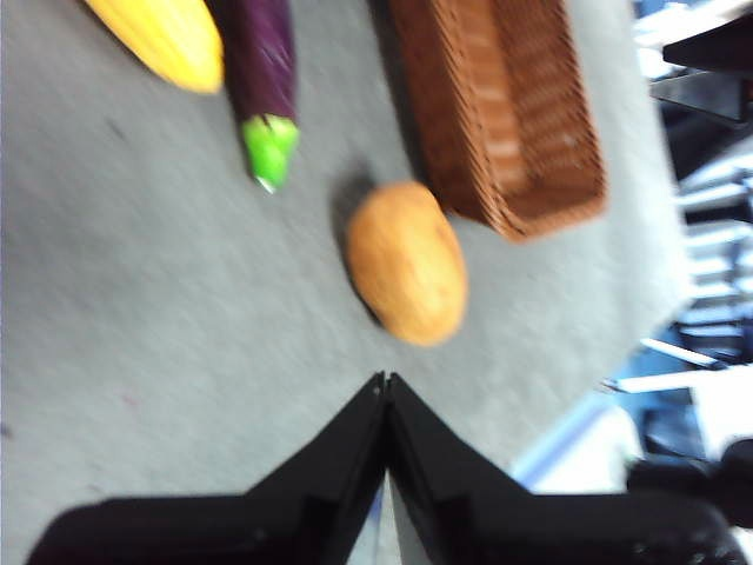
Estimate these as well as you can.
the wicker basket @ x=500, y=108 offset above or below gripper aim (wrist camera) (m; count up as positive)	0.051
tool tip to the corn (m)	0.174
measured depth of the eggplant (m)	0.247
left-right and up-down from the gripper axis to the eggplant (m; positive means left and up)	(0.060, 0.095)
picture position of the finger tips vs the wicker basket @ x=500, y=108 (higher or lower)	lower
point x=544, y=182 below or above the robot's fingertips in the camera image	above
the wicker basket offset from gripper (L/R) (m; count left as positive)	-0.098
